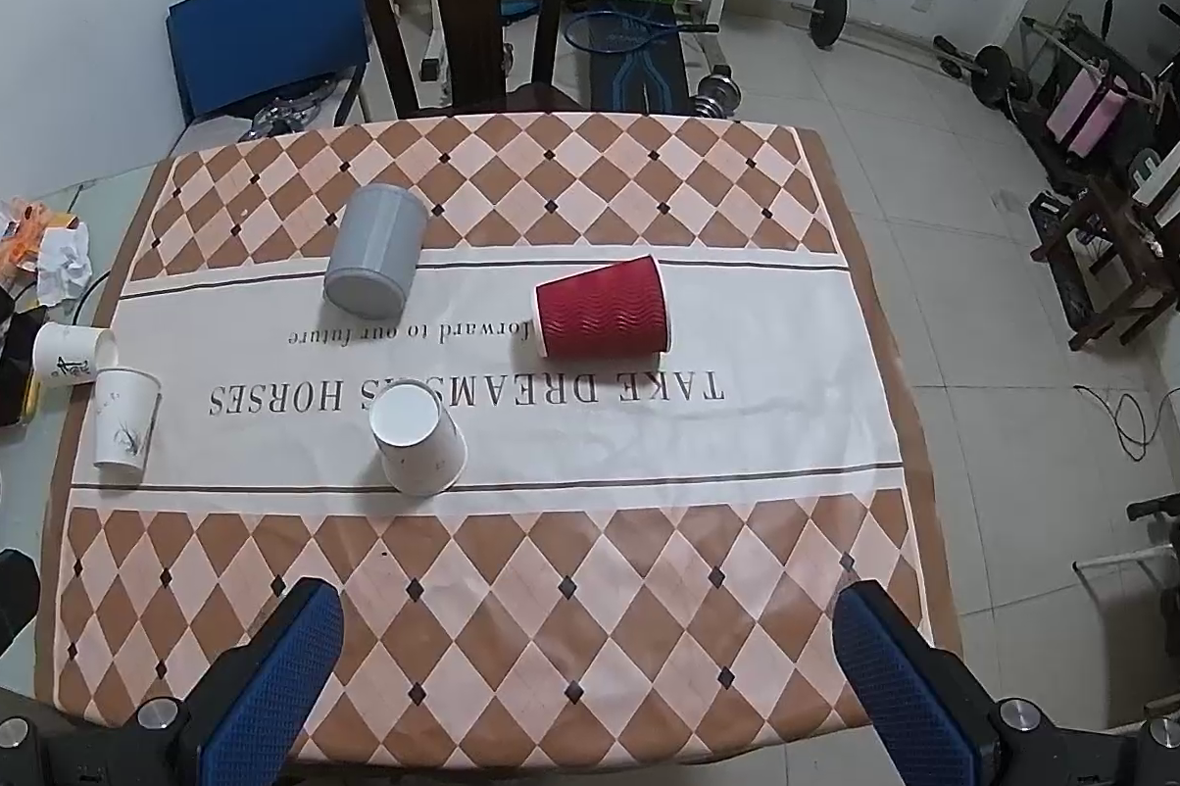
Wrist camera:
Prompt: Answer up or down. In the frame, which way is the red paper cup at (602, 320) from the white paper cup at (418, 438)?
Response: up

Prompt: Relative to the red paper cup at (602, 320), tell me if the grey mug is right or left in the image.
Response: left

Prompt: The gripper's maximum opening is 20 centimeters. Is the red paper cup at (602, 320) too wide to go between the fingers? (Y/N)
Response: N.

